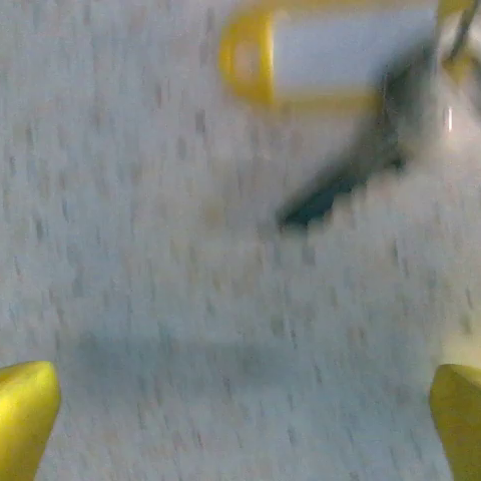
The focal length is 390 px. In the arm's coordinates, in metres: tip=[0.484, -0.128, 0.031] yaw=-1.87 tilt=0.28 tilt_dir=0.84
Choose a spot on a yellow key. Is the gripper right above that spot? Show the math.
Yellow key: pixel (318, 51)
Spot straight below the gripper: (257, 345)
Gap right in the picture ~ 0.012 m
Gap up in the picture ~ 0.073 m
Picture right, in the arm's axes = (cos(yaw), sin(yaw)) = (cos(-1.87), sin(-1.87)) = (-0.295, -0.956)
Picture up, in the arm's axes = (-sin(yaw), cos(yaw)) = (0.956, -0.295)
Move = gap right * picture right + gap up * picture up = 0.012 * (-0.295, -0.956) + 0.073 * (0.956, -0.295) = (0.066, -0.033) m
Target = tip + move = (0.484, -0.128) + (0.066, -0.033) = (0.550, -0.161) m
Distance to move = sqrt(0.066**2 + (-0.033)**2) = 0.074 m
Lined up (within 0.02 m)? 0.074 >= 0.02, so no
